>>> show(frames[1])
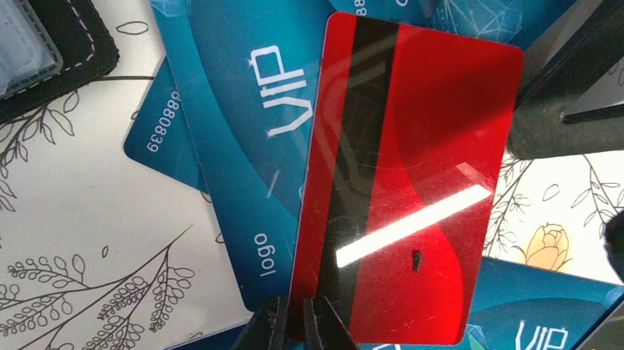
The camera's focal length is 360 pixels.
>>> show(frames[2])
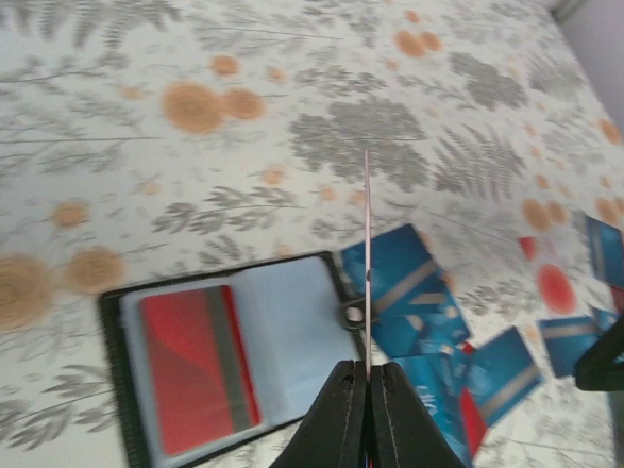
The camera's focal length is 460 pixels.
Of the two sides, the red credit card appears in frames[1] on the right.
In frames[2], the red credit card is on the left.
